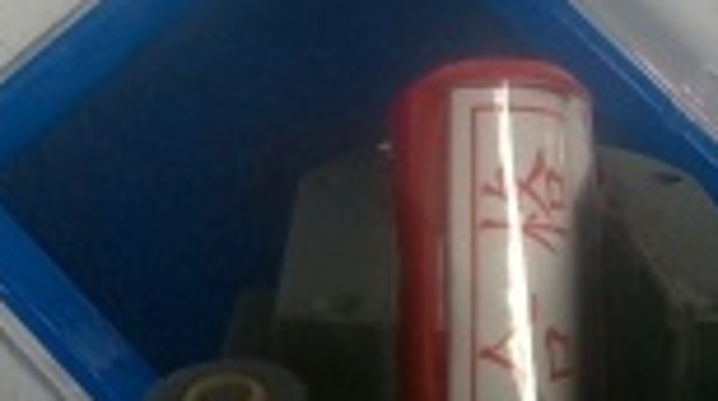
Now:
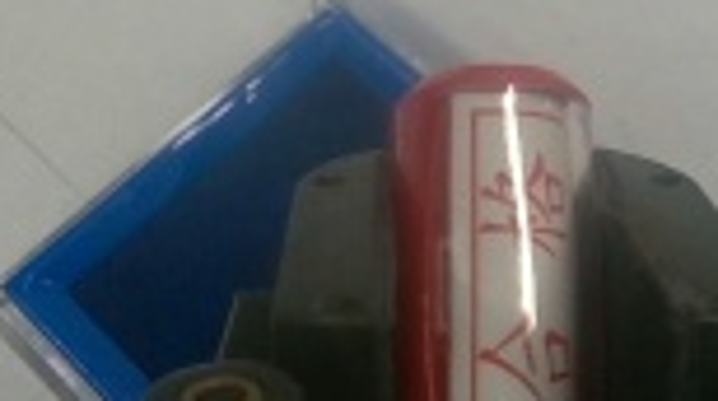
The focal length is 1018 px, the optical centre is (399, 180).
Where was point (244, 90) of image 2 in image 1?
out of view
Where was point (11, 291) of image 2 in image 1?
out of view
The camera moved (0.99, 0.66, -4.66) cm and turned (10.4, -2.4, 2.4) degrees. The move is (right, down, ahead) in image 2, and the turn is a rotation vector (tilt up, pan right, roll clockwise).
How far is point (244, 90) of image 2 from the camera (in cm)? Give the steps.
In image 1: out of view, so can't triangulate
Estimated depth ≈ 19.3 cm
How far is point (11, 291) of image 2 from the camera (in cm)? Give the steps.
In image 1: out of view, so can't triangulate
Estimated depth ≈ 17.6 cm
